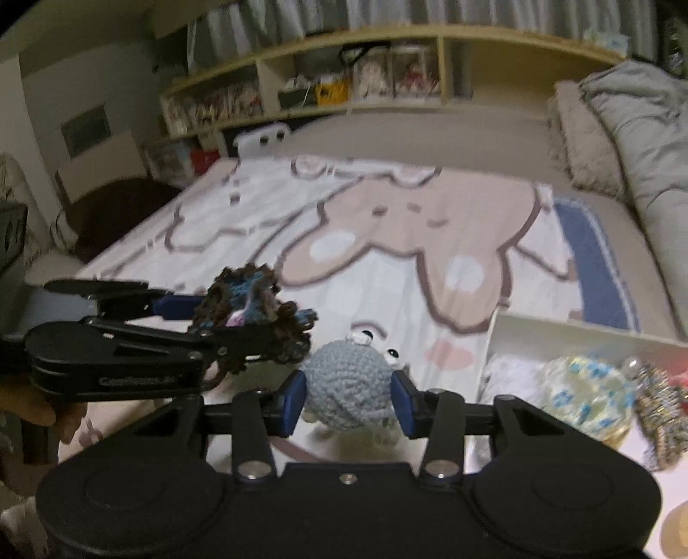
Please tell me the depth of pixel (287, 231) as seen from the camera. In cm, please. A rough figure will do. 43 centimeters
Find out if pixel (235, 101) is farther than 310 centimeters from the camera no
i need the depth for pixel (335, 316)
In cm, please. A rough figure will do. 31 centimeters
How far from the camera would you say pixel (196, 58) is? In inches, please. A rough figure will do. 51 inches
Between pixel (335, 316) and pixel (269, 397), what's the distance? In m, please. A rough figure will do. 0.22 meters
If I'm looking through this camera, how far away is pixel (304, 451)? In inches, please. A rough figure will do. 8 inches
